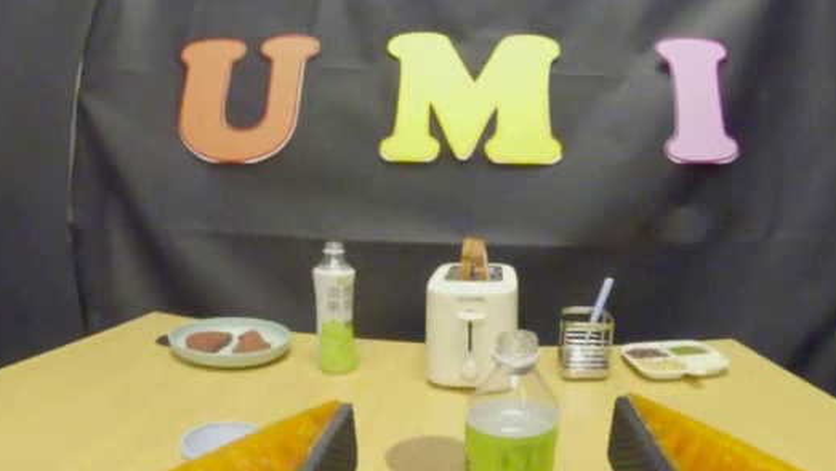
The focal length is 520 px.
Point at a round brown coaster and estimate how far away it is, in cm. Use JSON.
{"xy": [426, 458], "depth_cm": 45.8}
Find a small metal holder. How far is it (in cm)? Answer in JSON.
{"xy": [585, 342], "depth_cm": 73.0}
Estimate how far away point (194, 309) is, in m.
0.924
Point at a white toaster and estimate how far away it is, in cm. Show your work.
Pixel: (471, 322)
Edges: (426, 326), (516, 326)
Size in pixels = 516 - 426 = 90 px
True size ≈ 12.1 cm
Distance from the camera = focal length × true size / size in pixels = 520 × 12.1 / 90 = 69.9 cm
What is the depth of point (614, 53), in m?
1.000
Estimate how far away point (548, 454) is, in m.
0.287
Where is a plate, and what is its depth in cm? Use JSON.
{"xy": [229, 343], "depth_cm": 72.1}
